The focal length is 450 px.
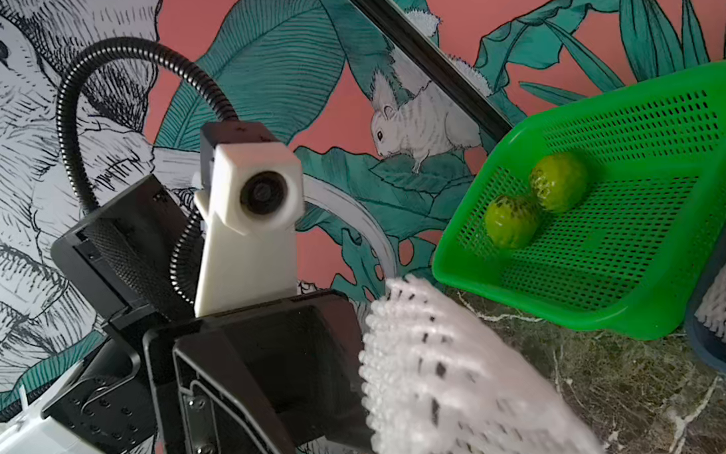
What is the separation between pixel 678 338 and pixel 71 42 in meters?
0.811

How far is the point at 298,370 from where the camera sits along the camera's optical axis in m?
0.222

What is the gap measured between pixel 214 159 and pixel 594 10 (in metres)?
0.545

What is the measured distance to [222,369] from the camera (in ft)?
0.572

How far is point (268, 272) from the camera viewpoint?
21.7cm

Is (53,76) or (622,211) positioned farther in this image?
(53,76)

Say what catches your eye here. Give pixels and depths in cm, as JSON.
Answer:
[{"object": "green basket", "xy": [650, 307], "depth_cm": 35.7}]

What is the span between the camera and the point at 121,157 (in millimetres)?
686

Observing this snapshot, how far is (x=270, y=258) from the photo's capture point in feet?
0.702

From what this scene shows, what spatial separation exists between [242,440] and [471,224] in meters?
0.542

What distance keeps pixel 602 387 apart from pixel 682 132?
0.265 metres

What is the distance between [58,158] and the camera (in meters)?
0.661

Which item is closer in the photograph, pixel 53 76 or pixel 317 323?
pixel 317 323

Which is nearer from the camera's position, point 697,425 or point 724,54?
point 697,425

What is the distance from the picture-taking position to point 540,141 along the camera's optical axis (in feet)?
2.140

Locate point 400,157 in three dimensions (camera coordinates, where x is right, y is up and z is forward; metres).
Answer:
(0.069, 0.114, 0.825)

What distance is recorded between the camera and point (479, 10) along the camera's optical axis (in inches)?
26.54

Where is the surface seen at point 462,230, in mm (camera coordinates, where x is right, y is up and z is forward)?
(152, -8, 672)
